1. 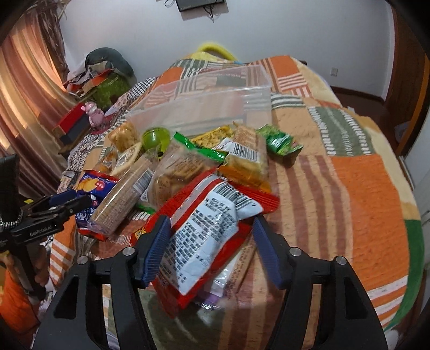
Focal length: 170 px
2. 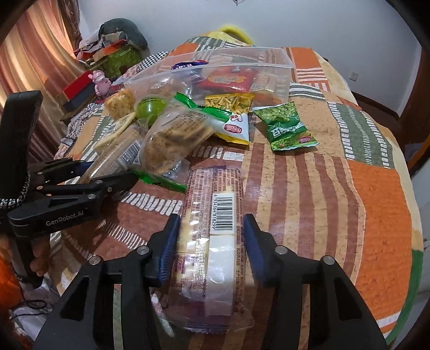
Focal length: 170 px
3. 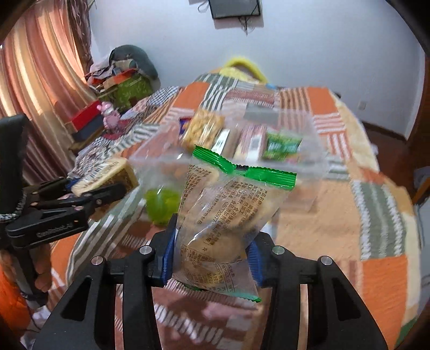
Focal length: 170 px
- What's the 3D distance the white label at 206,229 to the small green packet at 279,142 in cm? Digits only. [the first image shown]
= 13.5
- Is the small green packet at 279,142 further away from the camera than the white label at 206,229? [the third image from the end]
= Yep
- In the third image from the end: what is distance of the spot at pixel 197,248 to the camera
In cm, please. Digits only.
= 9.5
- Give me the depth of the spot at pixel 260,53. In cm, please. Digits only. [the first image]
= 113.2
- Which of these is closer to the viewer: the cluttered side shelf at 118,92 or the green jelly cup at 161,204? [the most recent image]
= green jelly cup
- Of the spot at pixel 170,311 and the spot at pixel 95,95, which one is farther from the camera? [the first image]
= spot at pixel 95,95
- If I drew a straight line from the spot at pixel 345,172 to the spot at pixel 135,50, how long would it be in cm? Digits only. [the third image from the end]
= 189.3
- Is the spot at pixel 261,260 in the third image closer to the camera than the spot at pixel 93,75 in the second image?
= Yep
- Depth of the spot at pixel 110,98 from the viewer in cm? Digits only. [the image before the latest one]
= 21.6
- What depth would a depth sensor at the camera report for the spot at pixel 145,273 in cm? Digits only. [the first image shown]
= 6.5
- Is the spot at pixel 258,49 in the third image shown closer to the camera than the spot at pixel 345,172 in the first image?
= Nope
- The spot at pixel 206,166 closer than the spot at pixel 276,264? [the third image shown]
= Nope
